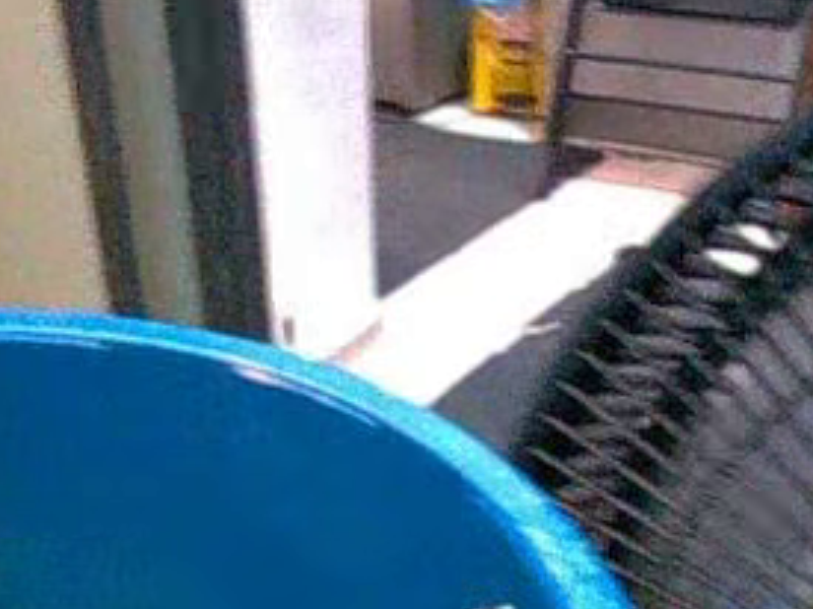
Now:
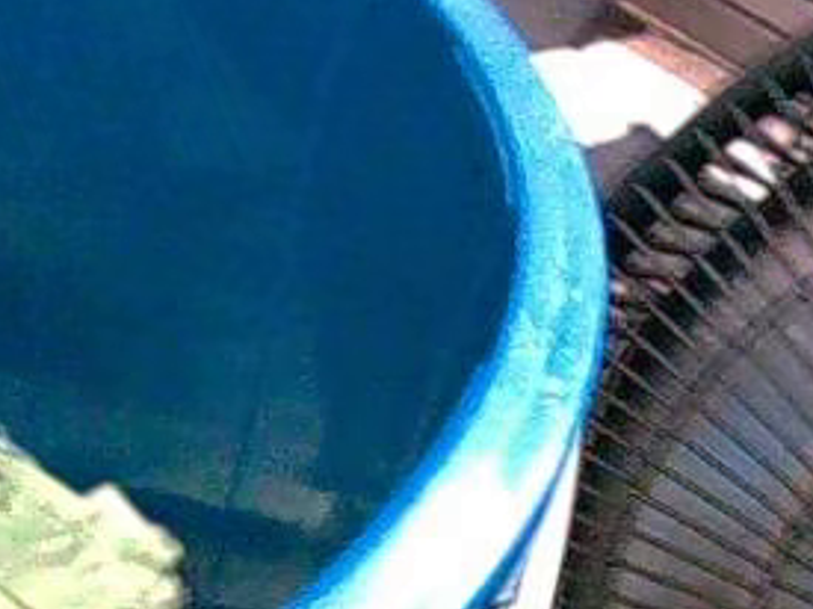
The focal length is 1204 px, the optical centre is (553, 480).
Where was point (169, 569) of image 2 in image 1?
out of view
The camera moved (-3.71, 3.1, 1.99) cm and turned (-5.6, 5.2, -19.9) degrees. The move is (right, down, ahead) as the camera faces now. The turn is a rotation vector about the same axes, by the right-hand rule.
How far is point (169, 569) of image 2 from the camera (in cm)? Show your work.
In image 1: out of view, so can't triangulate
Estimated depth ≈ 29.6 cm
